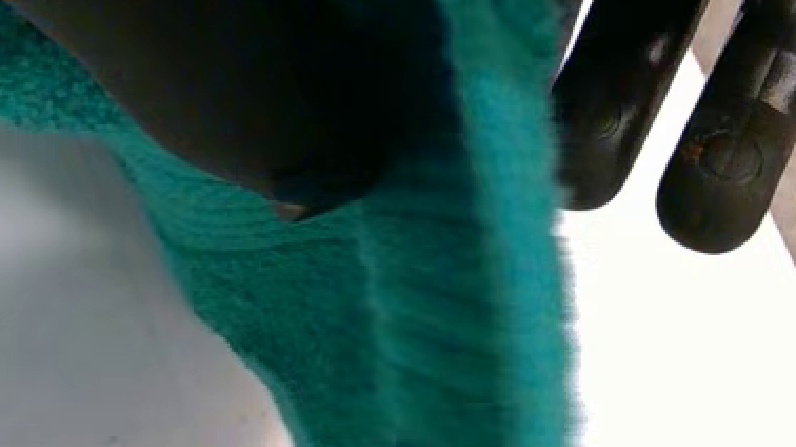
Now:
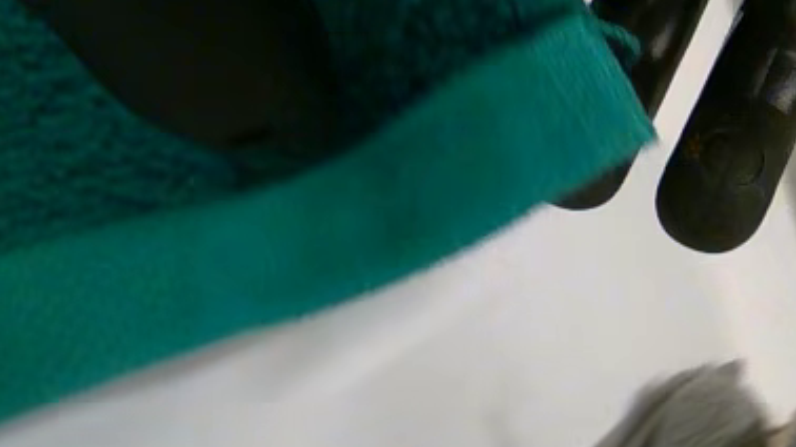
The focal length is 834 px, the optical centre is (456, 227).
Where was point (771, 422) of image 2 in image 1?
out of view
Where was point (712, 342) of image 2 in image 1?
out of view
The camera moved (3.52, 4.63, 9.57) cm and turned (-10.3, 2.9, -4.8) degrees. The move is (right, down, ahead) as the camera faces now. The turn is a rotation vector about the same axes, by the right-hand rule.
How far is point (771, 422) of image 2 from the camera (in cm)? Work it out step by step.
In image 1: out of view, so can't triangulate
Depth ≈ 30.8 cm
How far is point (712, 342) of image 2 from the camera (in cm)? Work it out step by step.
In image 1: out of view, so can't triangulate
Depth ≈ 41.1 cm
